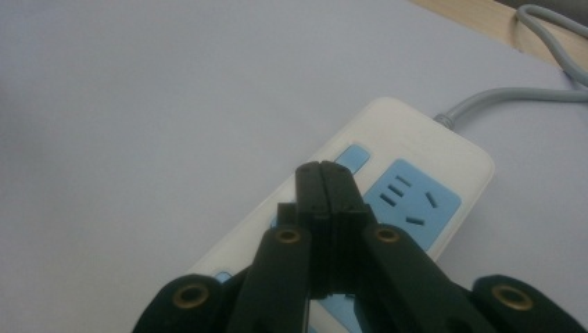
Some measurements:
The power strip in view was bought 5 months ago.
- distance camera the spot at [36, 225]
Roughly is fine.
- 0.16 m from the camera.
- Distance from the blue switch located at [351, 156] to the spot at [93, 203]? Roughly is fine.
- Straight line: 0.14 m.
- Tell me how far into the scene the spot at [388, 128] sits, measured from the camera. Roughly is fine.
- I'd estimate 0.16 m.
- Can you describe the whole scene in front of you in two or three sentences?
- A power strip with switches and sockets lies at an angle on a plain, pale surface, and its cable runs off to the right. My dark gripper reaches in from the bottom and covers part of the strip. A bit of wood-like surface shows at the top right.
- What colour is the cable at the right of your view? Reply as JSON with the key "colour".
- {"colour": "grey"}
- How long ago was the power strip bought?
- The power strip was bought 5 months ago.
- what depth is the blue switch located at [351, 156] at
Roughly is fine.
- Somewhere near 0.15 m.
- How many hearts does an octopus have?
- An octopus has three hearts.
